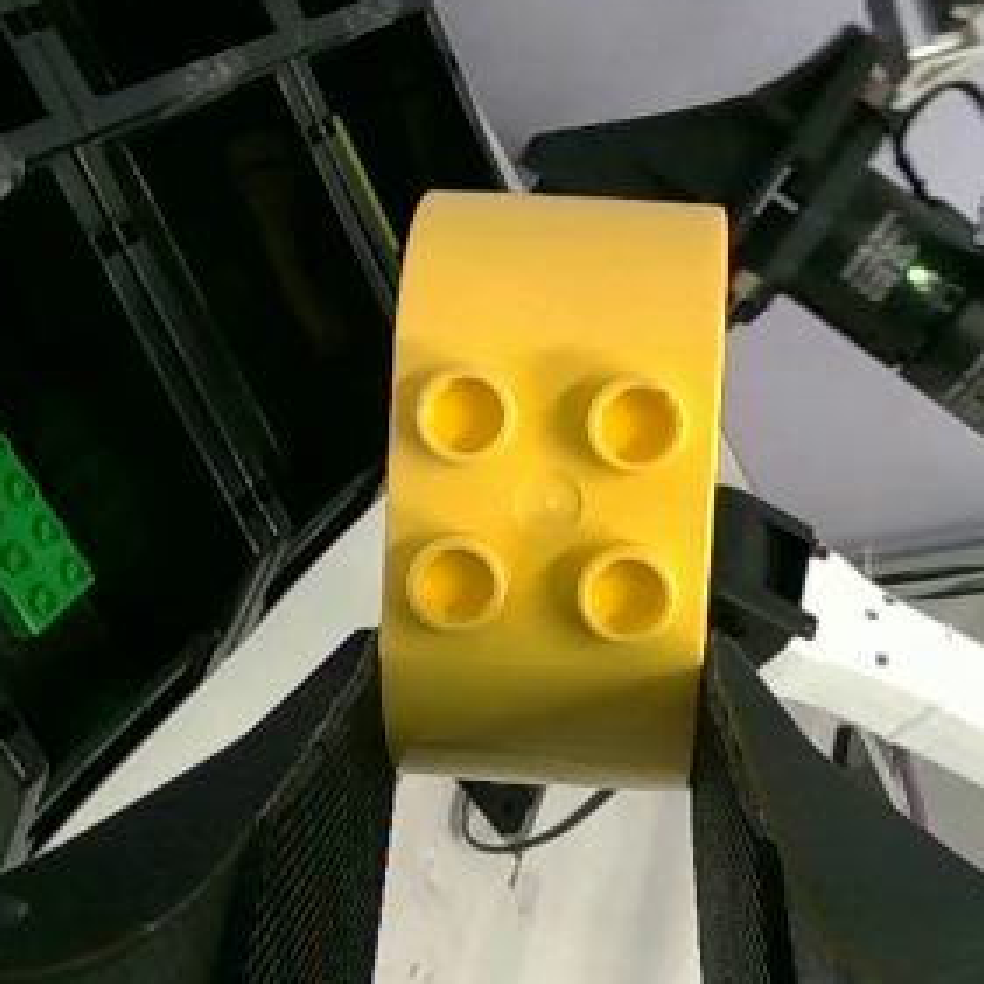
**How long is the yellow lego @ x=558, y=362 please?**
Looks like 57 millimetres.

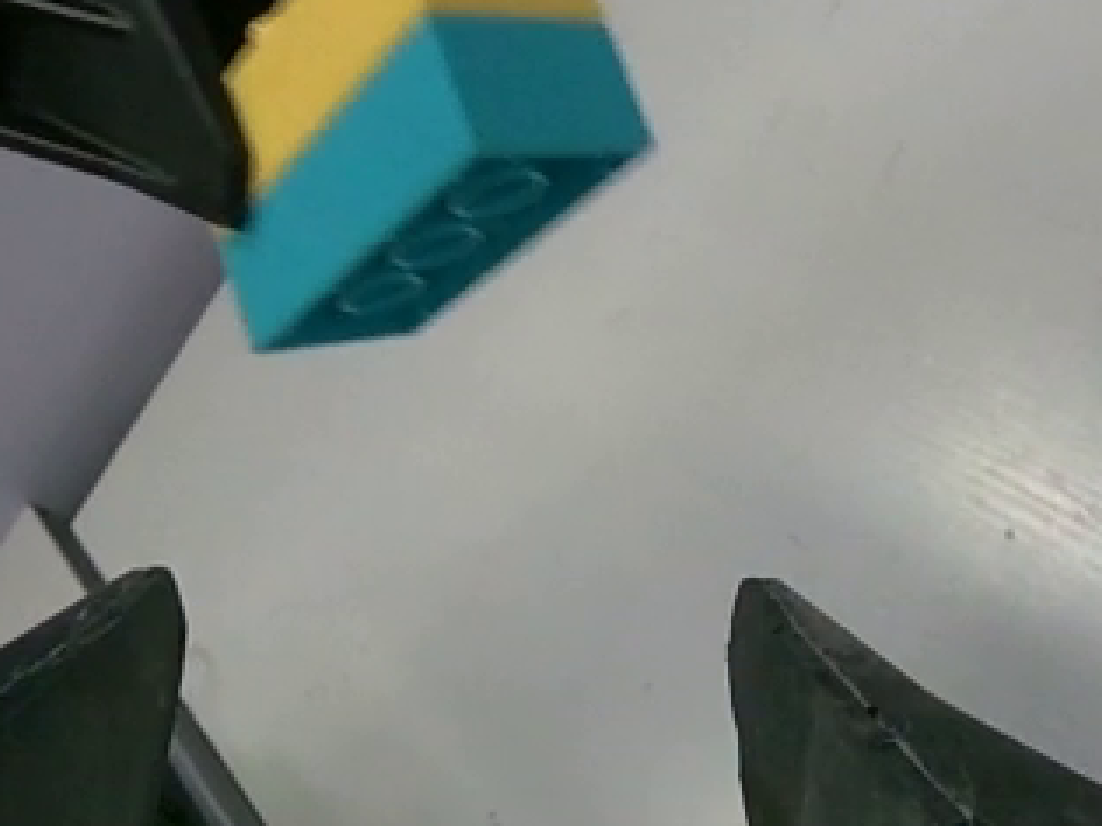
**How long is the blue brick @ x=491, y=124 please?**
Looks like 69 millimetres.

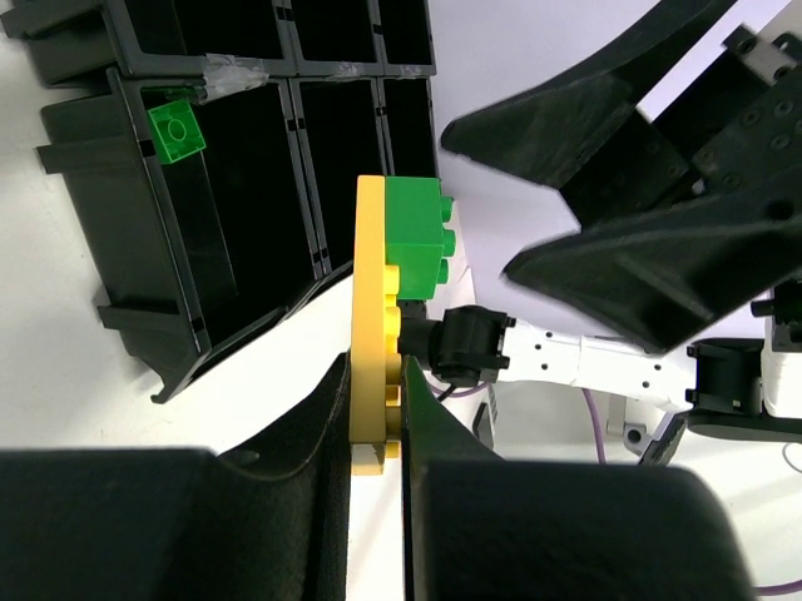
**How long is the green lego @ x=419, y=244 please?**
Looks like 43 millimetres.

